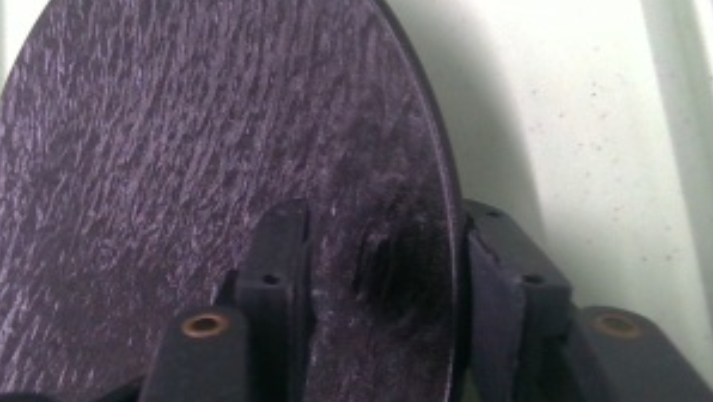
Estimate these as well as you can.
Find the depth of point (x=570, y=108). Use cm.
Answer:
10.5 cm, roughly.
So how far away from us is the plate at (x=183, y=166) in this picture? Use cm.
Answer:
The plate at (x=183, y=166) sits about 14.3 cm away.
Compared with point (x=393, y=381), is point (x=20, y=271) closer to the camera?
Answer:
No
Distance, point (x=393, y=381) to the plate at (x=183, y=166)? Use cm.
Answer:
About 8.6 cm, straight-line.
